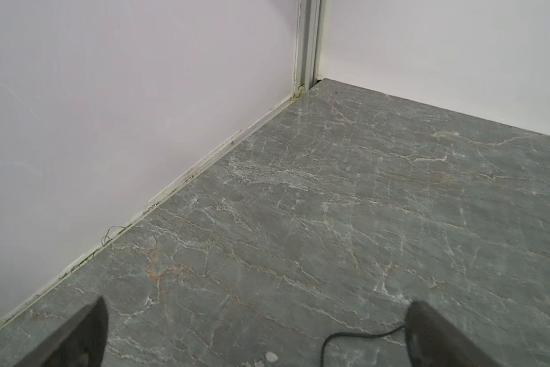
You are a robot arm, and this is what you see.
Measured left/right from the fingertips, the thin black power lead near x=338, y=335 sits 63mm right.
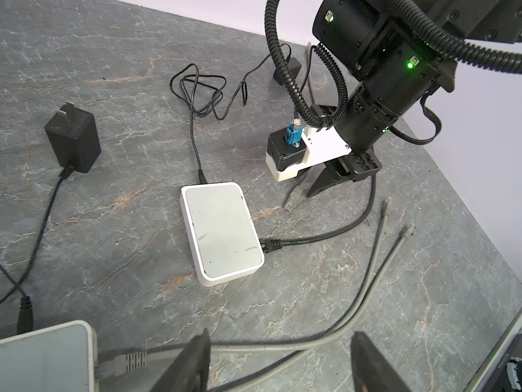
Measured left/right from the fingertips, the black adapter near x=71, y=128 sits 181mm left.
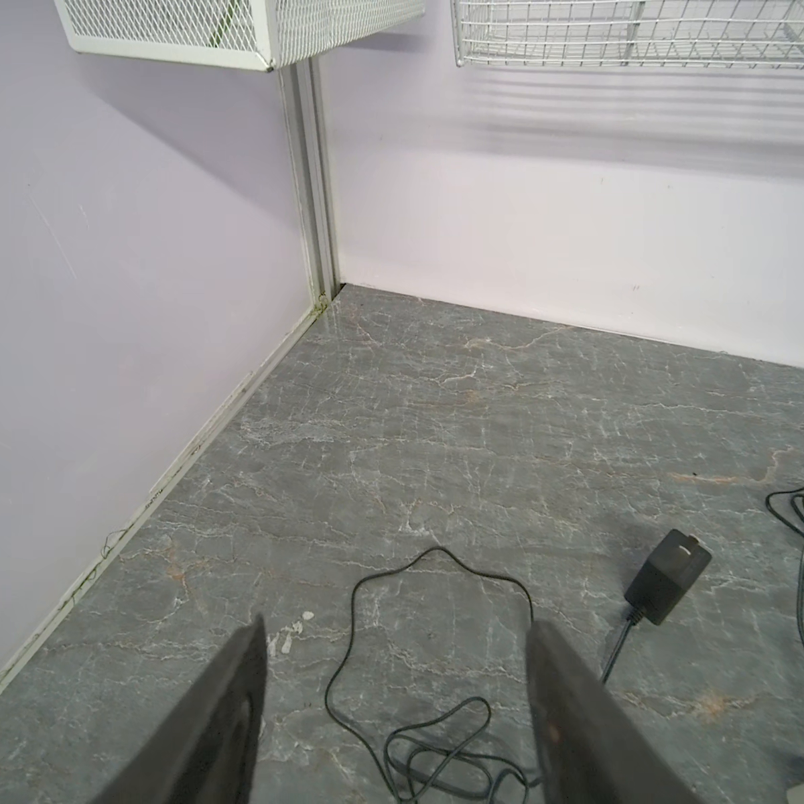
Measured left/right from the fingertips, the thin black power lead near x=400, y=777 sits 11mm right.
